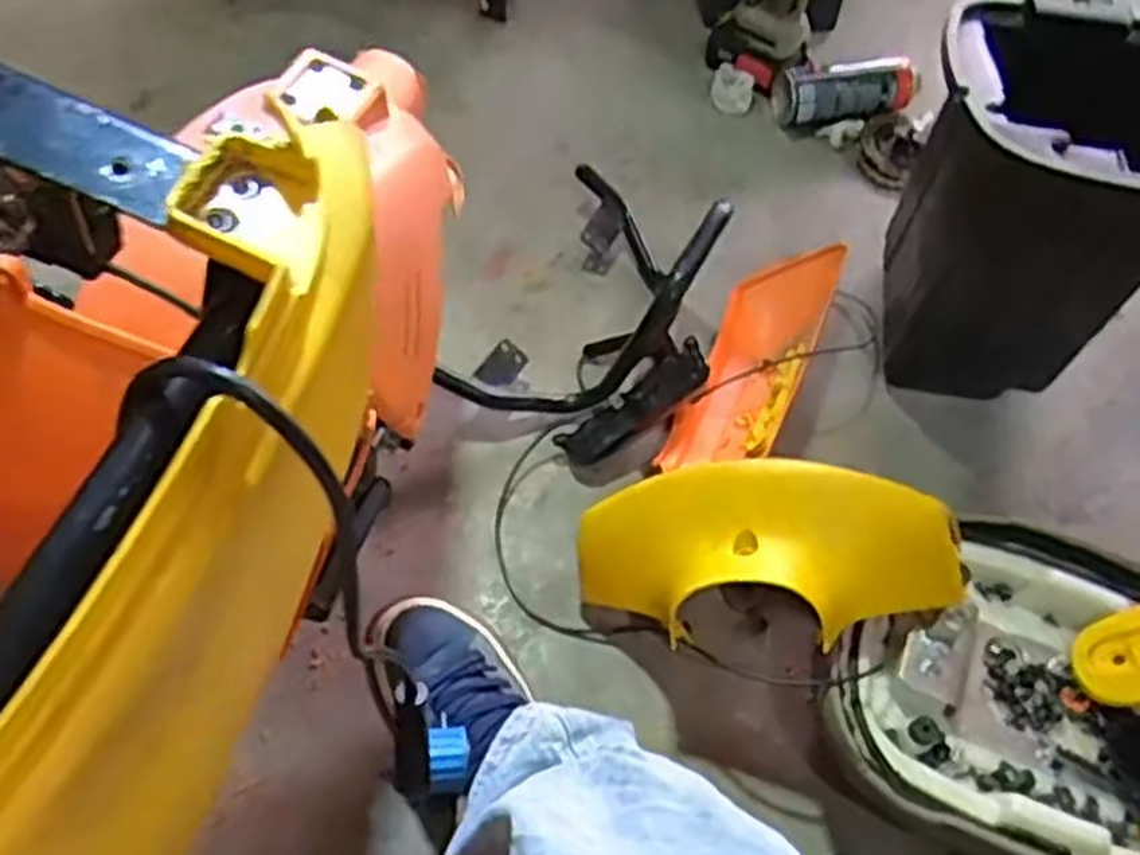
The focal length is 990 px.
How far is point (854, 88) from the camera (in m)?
1.17
